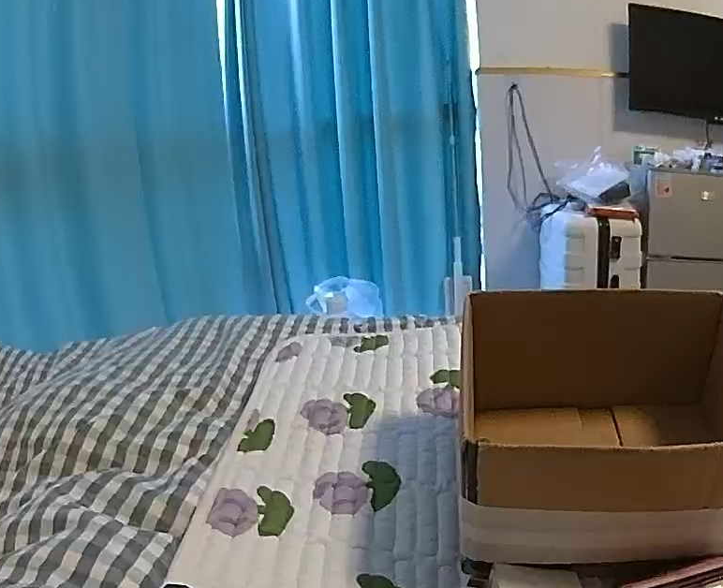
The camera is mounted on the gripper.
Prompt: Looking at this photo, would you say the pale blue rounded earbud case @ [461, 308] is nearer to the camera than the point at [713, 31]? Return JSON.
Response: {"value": null}

